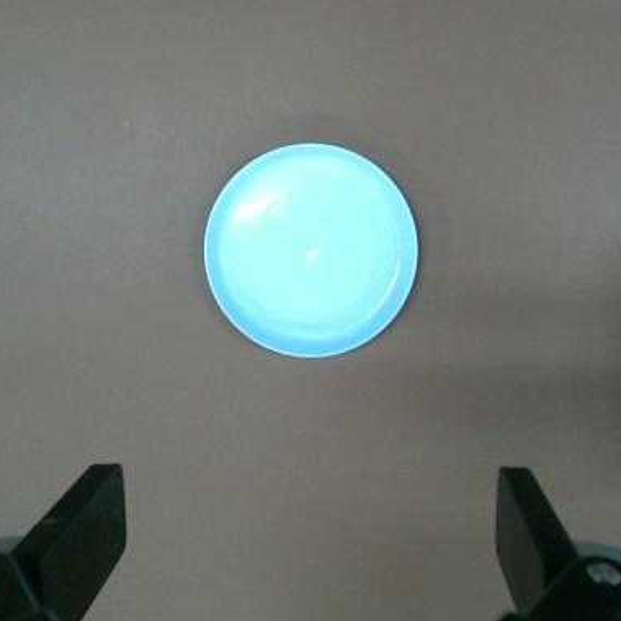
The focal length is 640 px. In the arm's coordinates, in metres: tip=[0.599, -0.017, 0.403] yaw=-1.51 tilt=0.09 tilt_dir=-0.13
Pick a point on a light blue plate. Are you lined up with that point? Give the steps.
Light blue plate: at (309, 249)
Going straight down, the gripper lands at: (332, 332)
Error right in the image: about -0.019 m
Error up in the image: about 0.074 m
Image right, in the arm's axes = (cos(yaw), sin(yaw)) = (cos(-1.51), sin(-1.51)) = (0.061, -0.998)
Image up, in the arm's axes = (-sin(yaw), cos(yaw)) = (0.998, 0.061)
Move = error right * image right + error up * image up = -0.019 * (0.061, -0.998) + 0.074 * (0.998, 0.061) = (0.073, 0.023) m
New position = tip + move = (0.599, -0.017) + (0.073, 0.023) = (0.672, 0.006) m
Distance to move = sqrt(0.073^2 + 0.023^2) = 0.077 m
Lined up (within 0.02 m)? 0.077 >= 0.02, so no
